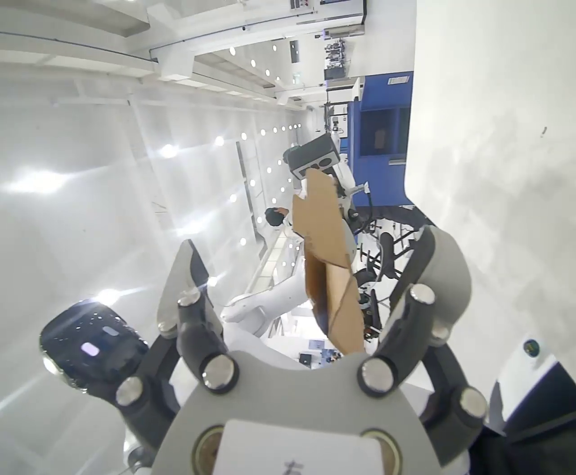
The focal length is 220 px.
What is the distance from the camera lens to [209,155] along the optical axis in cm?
530.3

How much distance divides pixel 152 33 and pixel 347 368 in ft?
19.993

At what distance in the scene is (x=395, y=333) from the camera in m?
0.069

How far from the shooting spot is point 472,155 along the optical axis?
0.355 m

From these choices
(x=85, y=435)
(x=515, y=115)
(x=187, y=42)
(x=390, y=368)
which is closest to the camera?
(x=390, y=368)

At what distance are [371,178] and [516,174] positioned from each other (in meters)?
1.055

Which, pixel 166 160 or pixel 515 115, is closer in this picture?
pixel 515 115

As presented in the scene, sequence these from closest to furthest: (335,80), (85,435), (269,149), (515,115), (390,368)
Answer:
1. (390,368)
2. (515,115)
3. (85,435)
4. (335,80)
5. (269,149)

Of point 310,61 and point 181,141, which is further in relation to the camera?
point 310,61

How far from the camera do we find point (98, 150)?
3.264 m

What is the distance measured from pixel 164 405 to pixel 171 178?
5099 mm

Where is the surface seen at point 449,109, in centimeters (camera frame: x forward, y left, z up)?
(42.2, -31.1, 24.5)

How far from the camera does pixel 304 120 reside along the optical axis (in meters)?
7.405

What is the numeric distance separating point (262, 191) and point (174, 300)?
721.4 centimetres

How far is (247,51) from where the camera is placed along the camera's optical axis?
567.9 centimetres

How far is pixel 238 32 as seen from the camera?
4.186 m

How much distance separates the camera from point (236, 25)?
4.116m

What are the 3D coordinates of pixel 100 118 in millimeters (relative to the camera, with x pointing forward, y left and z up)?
(3293, 3218, 1866)

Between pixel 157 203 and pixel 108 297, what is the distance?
1.795 meters

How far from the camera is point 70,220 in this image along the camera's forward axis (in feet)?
9.447

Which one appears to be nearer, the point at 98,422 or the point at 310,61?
the point at 98,422

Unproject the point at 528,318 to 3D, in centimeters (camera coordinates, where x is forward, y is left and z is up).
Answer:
(24.2, -27.8, -10.3)

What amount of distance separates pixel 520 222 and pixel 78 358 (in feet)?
2.523
